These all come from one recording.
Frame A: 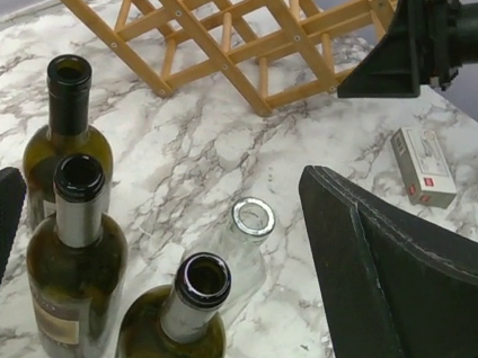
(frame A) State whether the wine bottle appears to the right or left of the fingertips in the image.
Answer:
left
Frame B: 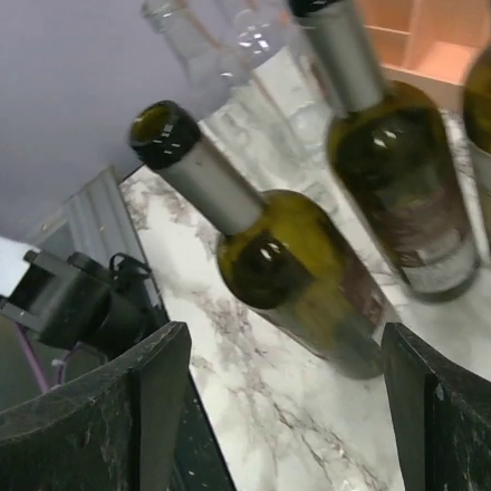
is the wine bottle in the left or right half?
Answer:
right
